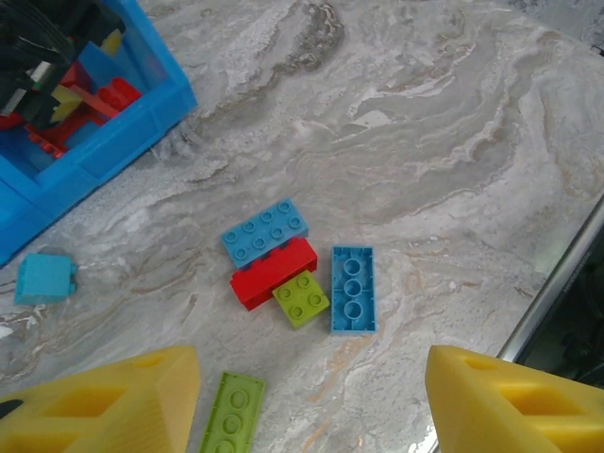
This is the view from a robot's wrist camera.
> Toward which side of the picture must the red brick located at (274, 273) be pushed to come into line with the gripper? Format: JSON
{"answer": "right"}
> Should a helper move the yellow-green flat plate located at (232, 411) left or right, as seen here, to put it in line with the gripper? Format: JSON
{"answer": "right"}
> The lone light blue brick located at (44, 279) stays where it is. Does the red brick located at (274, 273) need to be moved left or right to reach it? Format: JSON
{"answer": "left"}
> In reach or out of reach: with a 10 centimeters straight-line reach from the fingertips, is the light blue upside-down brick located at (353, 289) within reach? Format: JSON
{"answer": false}
